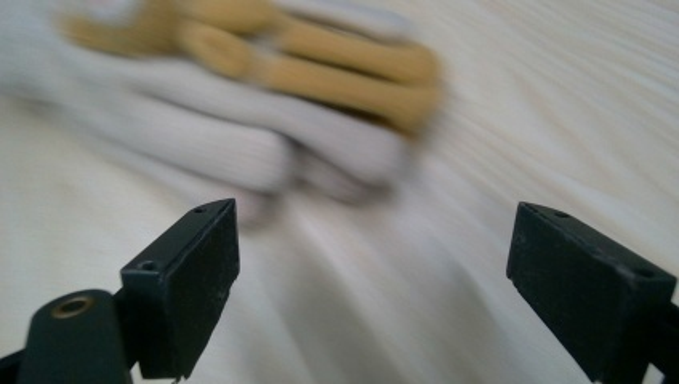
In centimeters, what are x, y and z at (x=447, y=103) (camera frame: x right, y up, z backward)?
(4.8, 3.9, -15.3)

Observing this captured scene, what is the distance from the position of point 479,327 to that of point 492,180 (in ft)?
0.182

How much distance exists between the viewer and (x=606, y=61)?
6.20 inches

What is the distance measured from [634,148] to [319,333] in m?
0.143

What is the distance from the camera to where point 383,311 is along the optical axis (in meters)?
0.117

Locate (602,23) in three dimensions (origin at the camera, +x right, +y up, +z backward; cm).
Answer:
(12.8, 8.2, -16.7)

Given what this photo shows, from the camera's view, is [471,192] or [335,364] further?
[471,192]

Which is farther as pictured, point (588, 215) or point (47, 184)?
point (47, 184)

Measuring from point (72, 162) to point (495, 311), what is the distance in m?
0.183

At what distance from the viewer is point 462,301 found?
0.117m

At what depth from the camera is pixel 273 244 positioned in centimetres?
13.0

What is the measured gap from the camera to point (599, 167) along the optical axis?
13.5 centimetres

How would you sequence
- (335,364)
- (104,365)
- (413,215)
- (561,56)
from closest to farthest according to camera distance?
(104,365), (335,364), (413,215), (561,56)

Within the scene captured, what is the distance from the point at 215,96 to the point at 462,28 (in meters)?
0.125

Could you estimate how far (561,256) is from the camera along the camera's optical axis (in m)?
0.076

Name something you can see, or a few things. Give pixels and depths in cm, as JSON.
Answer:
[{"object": "glove", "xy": [265, 120], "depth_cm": 12.5}]

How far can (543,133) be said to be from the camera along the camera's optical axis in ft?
0.470

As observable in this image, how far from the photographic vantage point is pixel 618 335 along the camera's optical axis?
0.062 m
